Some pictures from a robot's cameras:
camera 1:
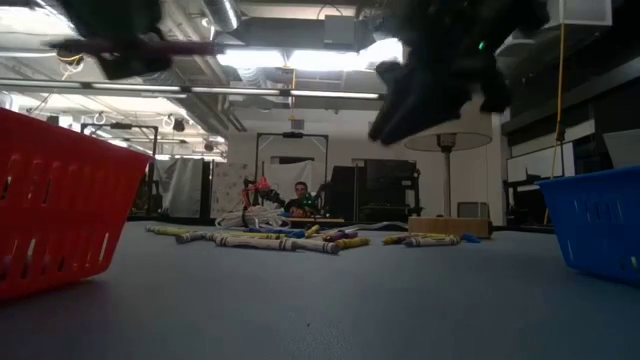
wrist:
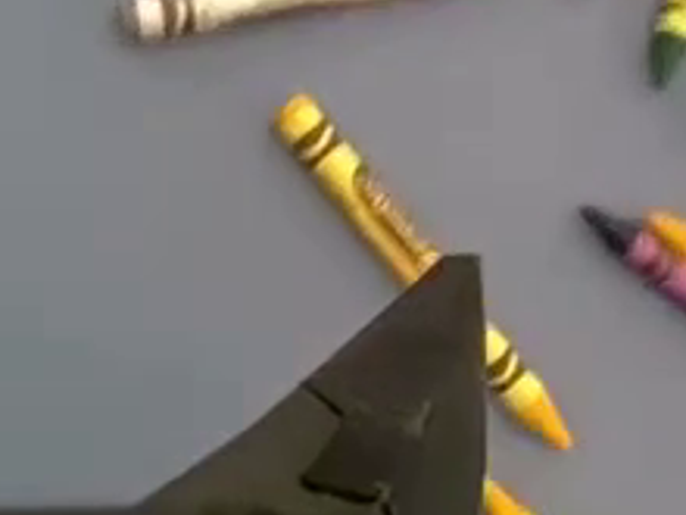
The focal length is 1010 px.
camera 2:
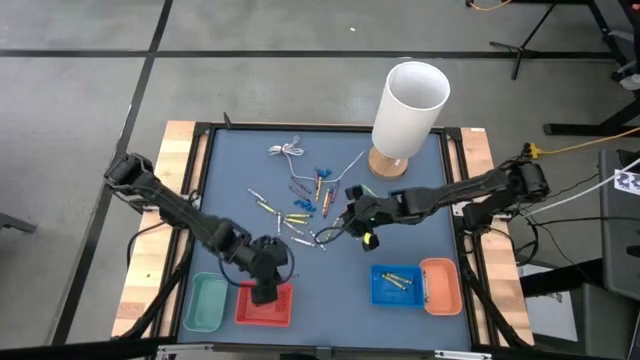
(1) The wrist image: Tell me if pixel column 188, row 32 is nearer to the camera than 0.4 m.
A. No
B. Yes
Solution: B
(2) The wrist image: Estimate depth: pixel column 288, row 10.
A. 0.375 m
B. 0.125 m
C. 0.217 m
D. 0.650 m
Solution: C
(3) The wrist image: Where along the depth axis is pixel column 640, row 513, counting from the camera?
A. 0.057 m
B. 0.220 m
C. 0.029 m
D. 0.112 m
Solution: B
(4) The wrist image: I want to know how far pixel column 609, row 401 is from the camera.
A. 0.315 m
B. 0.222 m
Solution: B
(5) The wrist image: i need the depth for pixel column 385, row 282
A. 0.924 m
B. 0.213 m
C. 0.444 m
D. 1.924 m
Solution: B
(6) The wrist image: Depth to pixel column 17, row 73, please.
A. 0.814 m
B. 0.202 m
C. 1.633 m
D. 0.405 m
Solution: B
